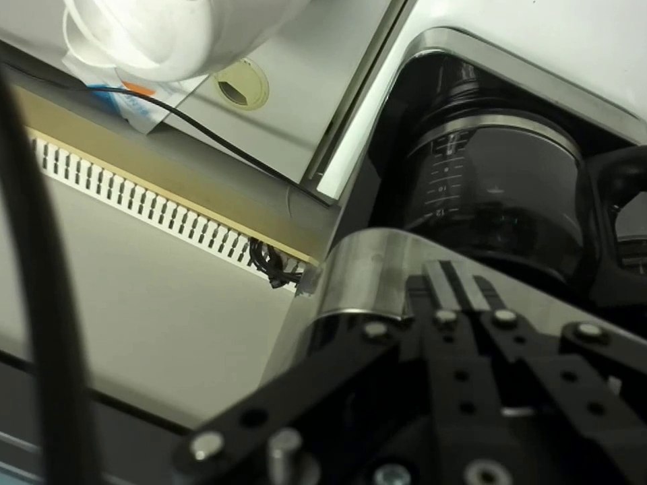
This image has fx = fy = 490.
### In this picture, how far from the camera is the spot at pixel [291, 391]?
0.100 metres

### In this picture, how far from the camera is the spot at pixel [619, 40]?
0.334 metres

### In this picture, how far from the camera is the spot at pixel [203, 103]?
0.630 metres

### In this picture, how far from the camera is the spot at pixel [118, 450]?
0.443 metres

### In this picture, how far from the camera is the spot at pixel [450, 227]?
0.273 metres

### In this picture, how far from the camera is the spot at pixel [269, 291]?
0.593 metres

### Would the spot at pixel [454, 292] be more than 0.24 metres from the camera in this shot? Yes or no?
No

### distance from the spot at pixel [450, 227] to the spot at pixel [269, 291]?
0.353 metres

